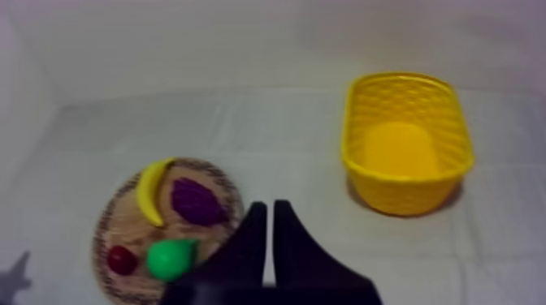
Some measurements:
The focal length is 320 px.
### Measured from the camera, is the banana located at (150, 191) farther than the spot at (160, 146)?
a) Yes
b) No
b) No

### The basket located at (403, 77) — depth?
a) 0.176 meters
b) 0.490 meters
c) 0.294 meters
b) 0.490 meters

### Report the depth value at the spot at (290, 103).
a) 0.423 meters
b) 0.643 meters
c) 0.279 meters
b) 0.643 meters

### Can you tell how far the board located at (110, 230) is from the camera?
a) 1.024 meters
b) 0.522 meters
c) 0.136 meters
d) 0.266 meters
b) 0.522 meters

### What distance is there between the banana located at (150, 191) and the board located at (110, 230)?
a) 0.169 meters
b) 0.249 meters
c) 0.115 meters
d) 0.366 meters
c) 0.115 meters

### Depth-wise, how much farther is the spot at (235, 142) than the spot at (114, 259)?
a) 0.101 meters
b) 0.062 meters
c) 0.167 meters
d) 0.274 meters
c) 0.167 meters

